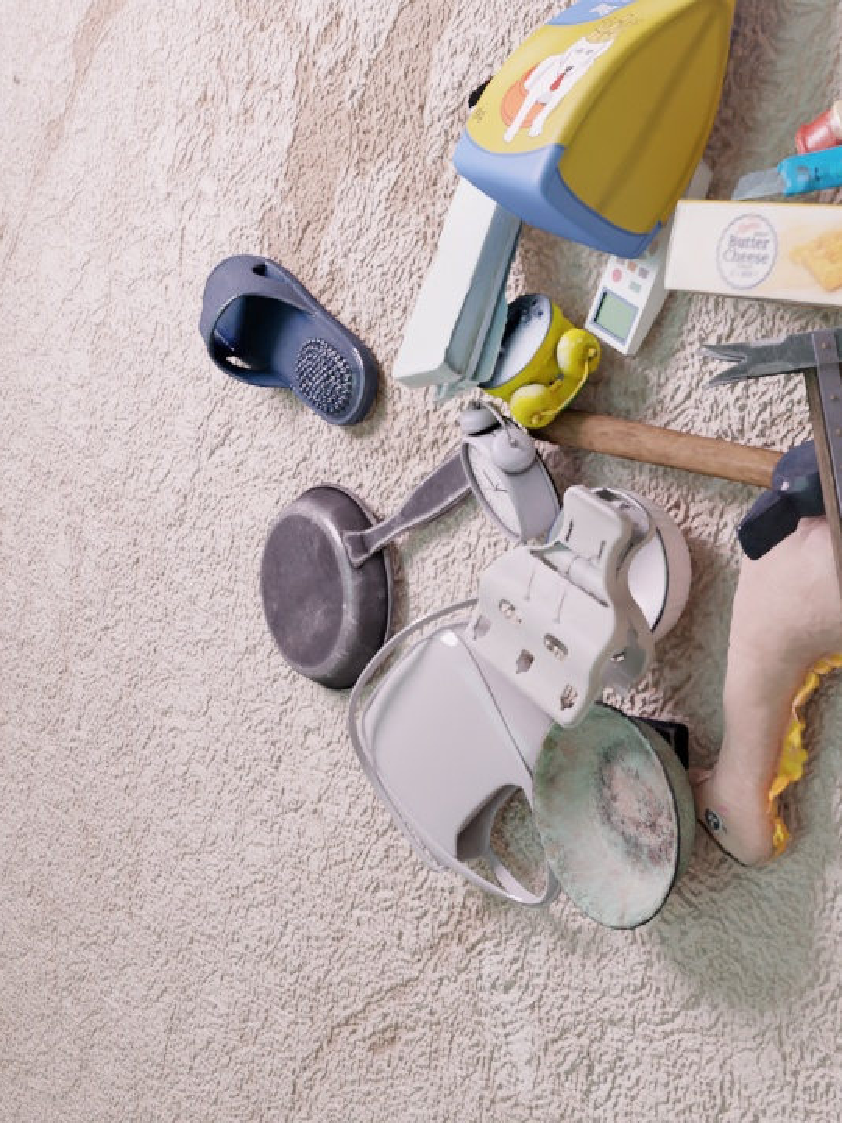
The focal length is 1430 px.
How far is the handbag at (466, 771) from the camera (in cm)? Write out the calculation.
Endpoints: (389, 641), (552, 899)
Physical size: about 23.4 cm
Size in the image = sqrt((552 - 389)^2 + (899 - 641)^2) = 305 px
Depth = focal length * physical size / size in the image = 1430 * 23.4 / 305 = 109.7 cm
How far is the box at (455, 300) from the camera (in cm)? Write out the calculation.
Endpoints: (503, 207), (440, 397)
Physical size: about 14.7 cm
Size in the image = sqrt((503 - 440)^2 + (397 - 207)^2) = 200 px
Depth = focal length * physical size / size in the image = 1430 * 14.7 / 200 = 105.1 cm
